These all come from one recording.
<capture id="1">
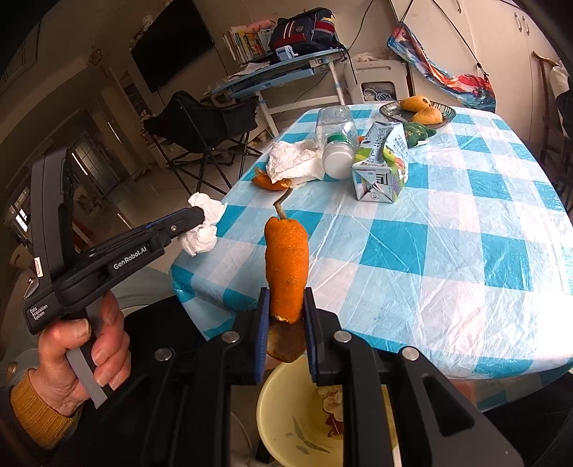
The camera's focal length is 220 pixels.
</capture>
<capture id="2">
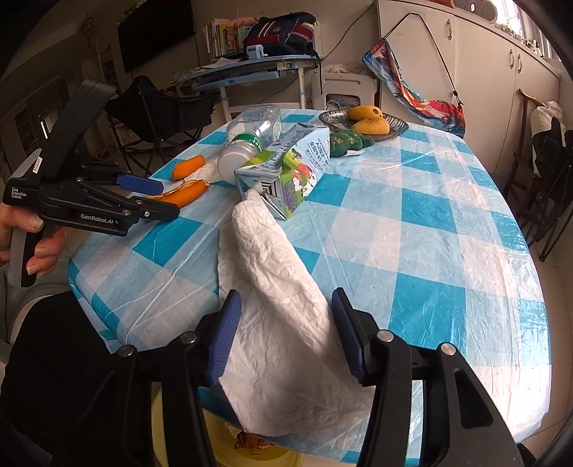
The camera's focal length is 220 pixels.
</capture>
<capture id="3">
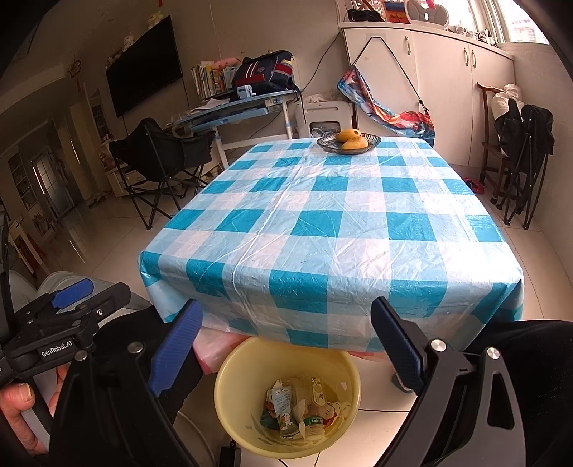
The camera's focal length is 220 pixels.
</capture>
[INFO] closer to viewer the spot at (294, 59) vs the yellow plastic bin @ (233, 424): yellow plastic bin @ (233, 424)
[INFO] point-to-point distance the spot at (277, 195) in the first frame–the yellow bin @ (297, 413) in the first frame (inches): 16.0
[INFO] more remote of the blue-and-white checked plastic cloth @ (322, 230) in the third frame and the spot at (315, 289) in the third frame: blue-and-white checked plastic cloth @ (322, 230) in the third frame
